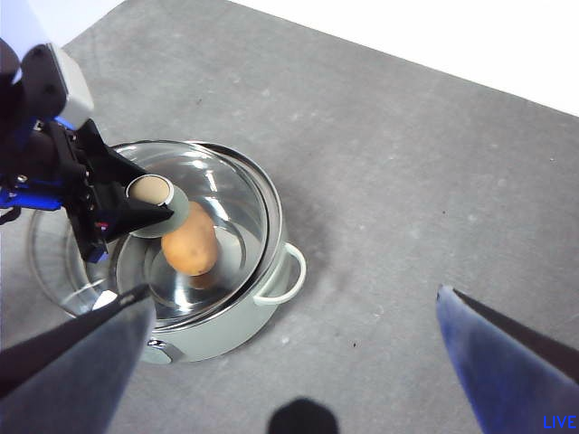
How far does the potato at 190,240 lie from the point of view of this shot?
It's about 468 mm away.
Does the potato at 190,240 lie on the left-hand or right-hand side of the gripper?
Confirmed: left.
